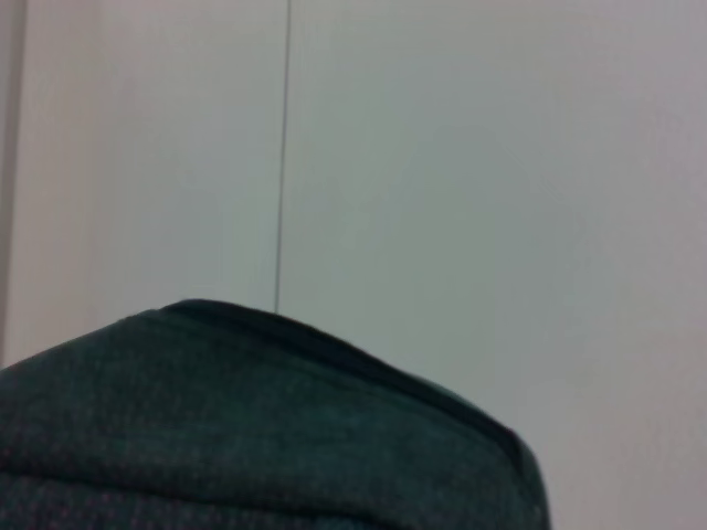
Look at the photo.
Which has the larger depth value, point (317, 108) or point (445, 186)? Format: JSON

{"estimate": "point (317, 108)"}

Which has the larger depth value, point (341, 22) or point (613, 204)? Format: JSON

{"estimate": "point (341, 22)"}

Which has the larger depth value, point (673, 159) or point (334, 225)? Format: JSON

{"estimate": "point (334, 225)"}

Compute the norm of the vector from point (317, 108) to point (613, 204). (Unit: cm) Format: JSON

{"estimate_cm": 26.0}

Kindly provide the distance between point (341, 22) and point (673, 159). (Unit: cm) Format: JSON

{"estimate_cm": 28.3}

